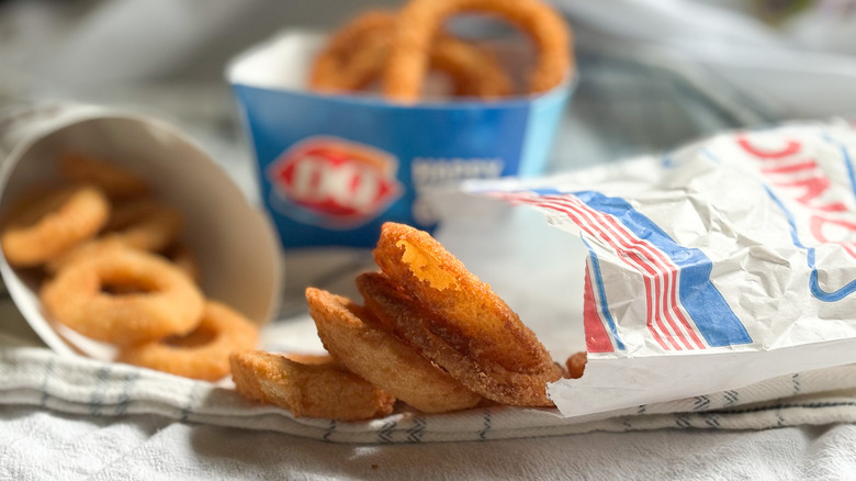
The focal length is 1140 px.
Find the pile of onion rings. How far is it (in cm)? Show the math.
Location: (409, 340)
Edges: (232, 357), (584, 360)
Apparent size = √((584 - 232)² + (360 - 357)²) = 352 px
True size ≈ 9.8 cm
Depth = focal length · true size / apparent size = 1140 · 9.8 / 352 = 31.7 cm
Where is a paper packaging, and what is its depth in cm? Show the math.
Location: (372, 147)
Edges: (250, 141), (547, 154)
Apparent size = √((547 - 250)² + (154 - 141)²) = 297 px
True size ≈ 11.6 cm
Depth = focal length · true size / apparent size = 1140 · 11.6 / 297 = 44.5 cm
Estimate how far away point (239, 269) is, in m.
0.430
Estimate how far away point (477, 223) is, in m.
0.434
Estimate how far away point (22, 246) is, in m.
0.379
